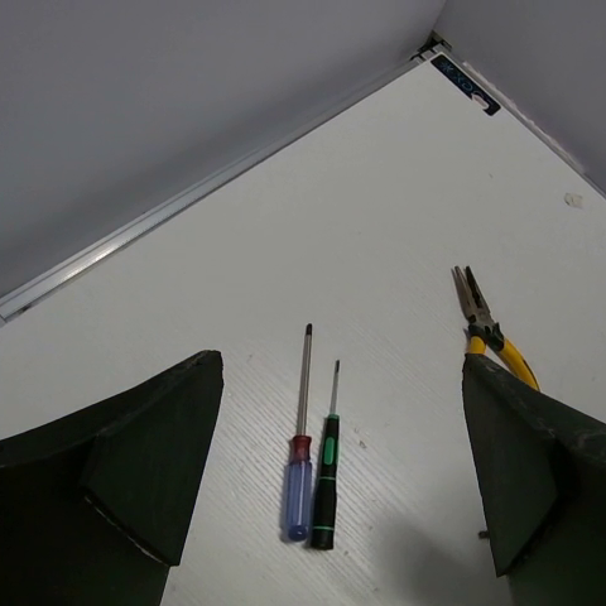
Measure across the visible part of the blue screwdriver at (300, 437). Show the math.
Real size: about 16.6 cm
Edge pixels: (296, 541), (305, 329)
Size in the image = sqrt((305 - 296)^2 + (541 - 329)^2) = 212 px
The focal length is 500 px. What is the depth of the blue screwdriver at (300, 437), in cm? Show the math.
Depth = focal length * real size / size in the image = 500 * 16.6 / 212 = 39.2 cm
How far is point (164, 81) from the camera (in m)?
0.36
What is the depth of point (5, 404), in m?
0.33
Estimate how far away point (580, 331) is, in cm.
54.1
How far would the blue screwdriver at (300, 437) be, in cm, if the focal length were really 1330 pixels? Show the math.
Depth = focal length * real size / size in the image = 1330 * 16.6 / 212 = 104.1 cm
